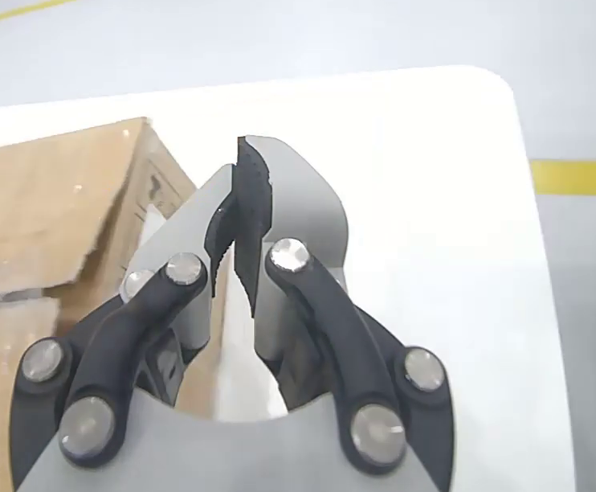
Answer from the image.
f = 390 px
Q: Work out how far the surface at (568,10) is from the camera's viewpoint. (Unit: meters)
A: 1.21 metres
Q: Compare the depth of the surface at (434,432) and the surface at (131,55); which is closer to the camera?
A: the surface at (434,432)
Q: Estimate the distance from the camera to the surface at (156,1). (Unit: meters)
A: 1.80 metres
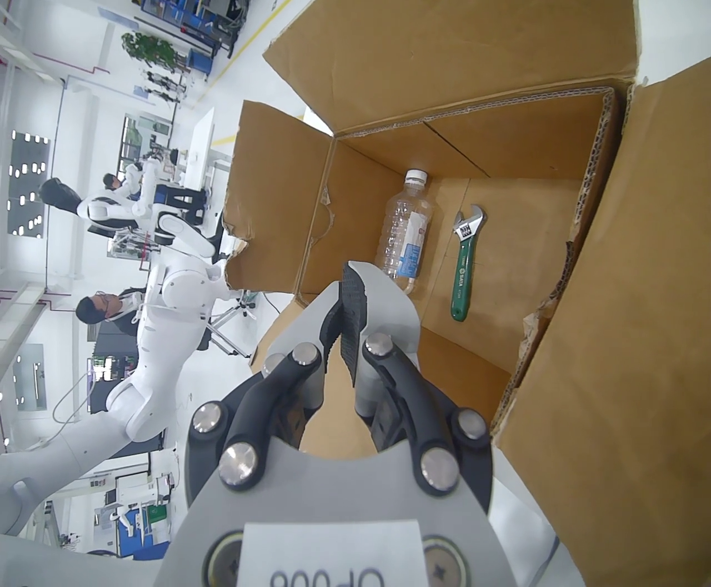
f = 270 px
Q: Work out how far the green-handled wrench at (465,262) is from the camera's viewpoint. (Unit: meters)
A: 0.36 metres
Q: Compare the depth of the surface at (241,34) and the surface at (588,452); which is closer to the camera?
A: the surface at (588,452)
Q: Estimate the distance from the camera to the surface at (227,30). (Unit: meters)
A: 4.10 metres
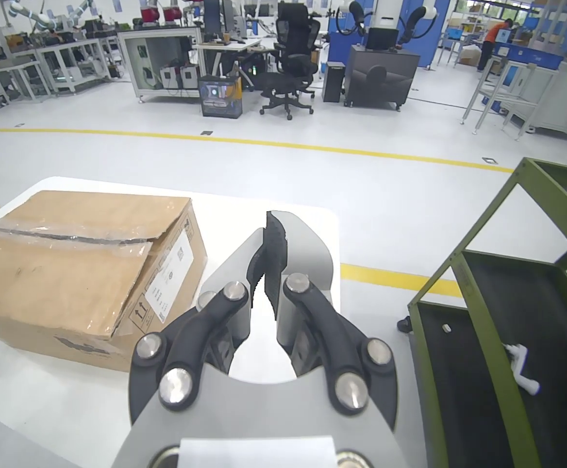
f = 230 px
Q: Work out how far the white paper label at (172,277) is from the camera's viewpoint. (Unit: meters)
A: 0.35 metres
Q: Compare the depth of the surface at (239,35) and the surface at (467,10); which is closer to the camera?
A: the surface at (239,35)
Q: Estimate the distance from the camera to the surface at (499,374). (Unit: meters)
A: 0.53 metres
